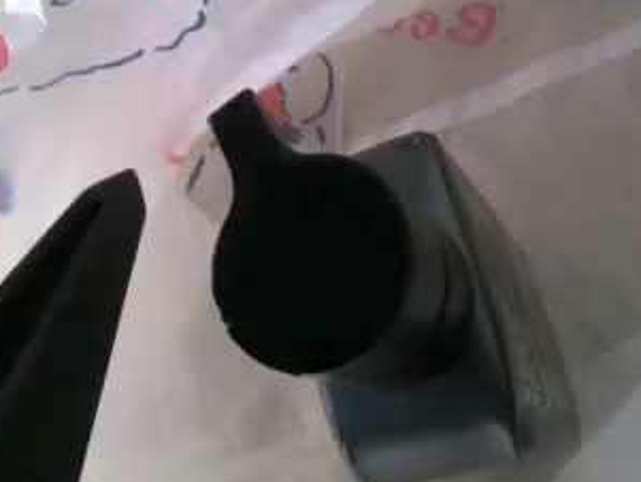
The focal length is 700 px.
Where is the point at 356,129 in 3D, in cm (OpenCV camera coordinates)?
(1.2, -3.5, 21.8)

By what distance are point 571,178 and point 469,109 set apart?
38 millimetres

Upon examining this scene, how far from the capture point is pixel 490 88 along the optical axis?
0.208 m

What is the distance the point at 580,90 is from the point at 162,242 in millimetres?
132

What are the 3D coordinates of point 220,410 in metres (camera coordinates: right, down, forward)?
(-0.030, 0.051, 0.213)

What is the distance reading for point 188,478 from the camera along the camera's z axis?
0.205 meters

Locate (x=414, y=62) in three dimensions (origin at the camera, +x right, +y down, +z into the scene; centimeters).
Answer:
(2.9, -5.4, 21.0)

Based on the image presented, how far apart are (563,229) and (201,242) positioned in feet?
0.360

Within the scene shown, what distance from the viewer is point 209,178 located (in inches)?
8.46

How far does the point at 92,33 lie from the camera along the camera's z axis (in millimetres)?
148

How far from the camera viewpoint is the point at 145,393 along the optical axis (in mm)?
214

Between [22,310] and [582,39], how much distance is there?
0.172 meters

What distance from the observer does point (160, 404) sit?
0.703ft

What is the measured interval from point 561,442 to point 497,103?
0.326 feet

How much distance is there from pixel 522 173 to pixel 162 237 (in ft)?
0.359

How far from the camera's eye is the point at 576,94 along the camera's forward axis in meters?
0.200

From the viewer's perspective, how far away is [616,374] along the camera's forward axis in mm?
173

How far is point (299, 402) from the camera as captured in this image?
208mm

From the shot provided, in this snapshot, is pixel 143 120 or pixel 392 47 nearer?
pixel 143 120

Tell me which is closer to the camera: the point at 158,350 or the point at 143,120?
the point at 143,120
